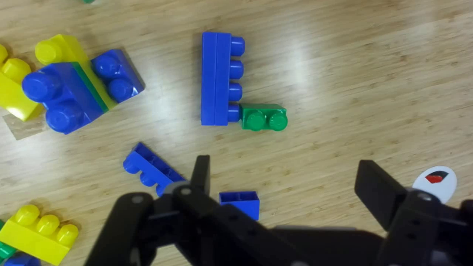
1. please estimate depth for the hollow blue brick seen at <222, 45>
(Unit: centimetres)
approximately 35.8cm
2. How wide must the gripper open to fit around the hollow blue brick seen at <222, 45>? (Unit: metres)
approximately 0.054m
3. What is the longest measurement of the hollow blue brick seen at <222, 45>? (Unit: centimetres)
approximately 12.5cm
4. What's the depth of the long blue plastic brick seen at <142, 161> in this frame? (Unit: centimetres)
approximately 38.9cm
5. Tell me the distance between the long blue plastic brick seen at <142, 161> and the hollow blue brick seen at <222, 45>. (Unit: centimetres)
approximately 19.7cm
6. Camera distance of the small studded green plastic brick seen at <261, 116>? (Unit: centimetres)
approximately 37.2cm
